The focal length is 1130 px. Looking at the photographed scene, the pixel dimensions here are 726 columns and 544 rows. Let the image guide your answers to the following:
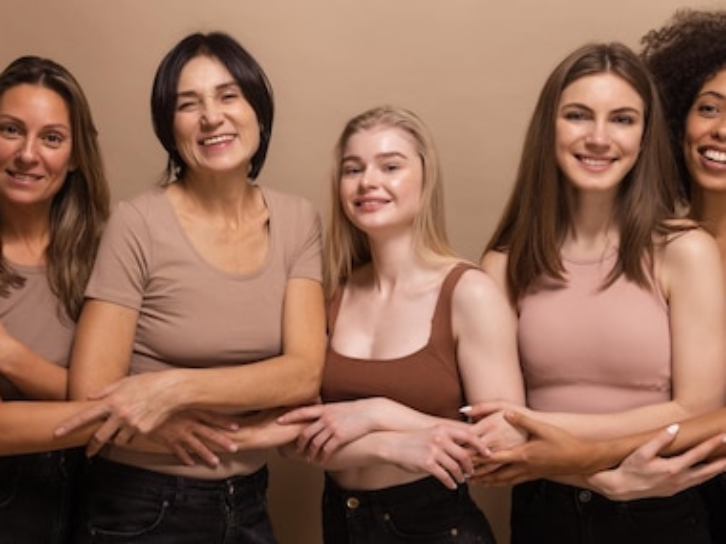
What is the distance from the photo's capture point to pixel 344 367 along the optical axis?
245 cm

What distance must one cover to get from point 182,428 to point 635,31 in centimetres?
180

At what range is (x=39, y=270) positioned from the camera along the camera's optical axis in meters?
2.49

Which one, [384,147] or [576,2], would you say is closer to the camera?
[384,147]

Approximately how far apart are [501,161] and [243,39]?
840mm

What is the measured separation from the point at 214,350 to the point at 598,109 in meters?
0.96

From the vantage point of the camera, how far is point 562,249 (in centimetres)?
250

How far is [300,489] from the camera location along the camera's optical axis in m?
3.39

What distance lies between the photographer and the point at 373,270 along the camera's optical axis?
2597 millimetres

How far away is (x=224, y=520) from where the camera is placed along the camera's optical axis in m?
2.40

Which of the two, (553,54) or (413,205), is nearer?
(413,205)

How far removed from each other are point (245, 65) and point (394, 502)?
0.99 metres

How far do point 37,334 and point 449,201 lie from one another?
1.36 meters

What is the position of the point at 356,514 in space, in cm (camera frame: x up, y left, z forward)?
(-51, 1, 239)

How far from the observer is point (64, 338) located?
8.06ft

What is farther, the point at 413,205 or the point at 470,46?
the point at 470,46

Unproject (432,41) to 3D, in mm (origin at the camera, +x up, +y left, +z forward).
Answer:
(673, -203, 3301)

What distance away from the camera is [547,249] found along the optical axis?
2455 millimetres

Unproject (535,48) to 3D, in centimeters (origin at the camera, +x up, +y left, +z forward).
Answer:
(65, -50, 329)

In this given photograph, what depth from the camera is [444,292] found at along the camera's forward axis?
7.93 ft

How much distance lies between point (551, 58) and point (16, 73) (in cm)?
155
